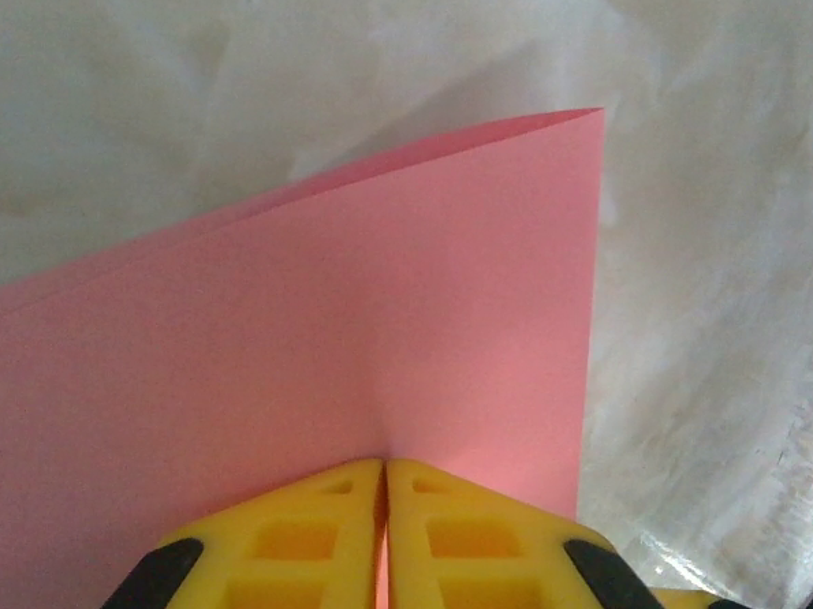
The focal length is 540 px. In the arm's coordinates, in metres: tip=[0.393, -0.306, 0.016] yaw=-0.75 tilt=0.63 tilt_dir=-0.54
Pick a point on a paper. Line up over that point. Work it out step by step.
Paper: at (392, 305)
Where the gripper would land: (380, 484)
Offset right in the picture ≈ -0.002 m
Offset up in the picture ≈ 0.035 m
Picture right, in the arm's axes = (cos(yaw), sin(yaw)) = (cos(-0.75), sin(-0.75)) = (0.732, -0.682)
Picture up, in the arm's axes = (-sin(yaw), cos(yaw)) = (0.682, 0.732)
Move = offset right · picture right + offset up · picture up = -0.002 · (0.732, -0.682) + 0.035 · (0.682, 0.732) = (0.022, 0.027) m
Target = tip + move = (0.393, -0.306) + (0.022, 0.027) = (0.415, -0.279) m
Distance to move = √(0.022² + 0.027²) = 0.035 m
Lined up before moving (within 0.02 m)? 0.035 ≥ 0.02, so no
